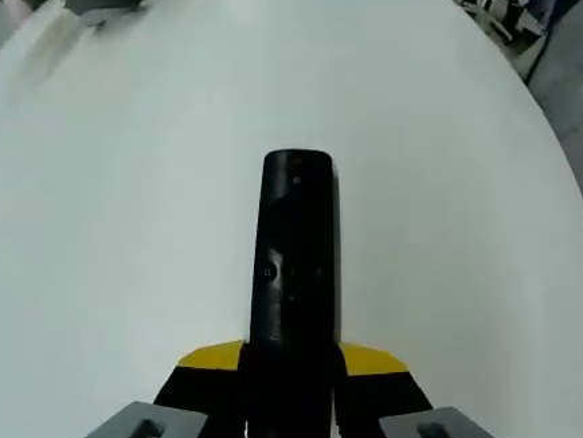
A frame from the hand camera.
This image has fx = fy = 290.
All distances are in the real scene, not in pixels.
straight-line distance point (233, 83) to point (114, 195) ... 11.6 cm
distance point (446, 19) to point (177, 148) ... 32.6 cm
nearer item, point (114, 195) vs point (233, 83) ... point (114, 195)
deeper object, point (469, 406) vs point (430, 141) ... point (430, 141)
